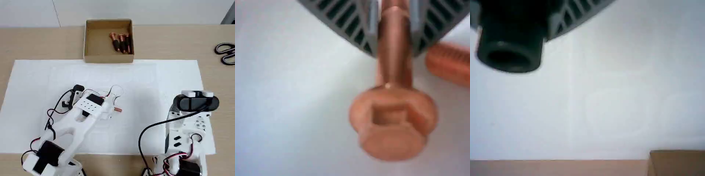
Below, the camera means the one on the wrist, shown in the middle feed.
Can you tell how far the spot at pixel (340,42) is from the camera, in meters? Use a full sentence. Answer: Looking through the camera, the spot at pixel (340,42) is about 0.123 meters away.
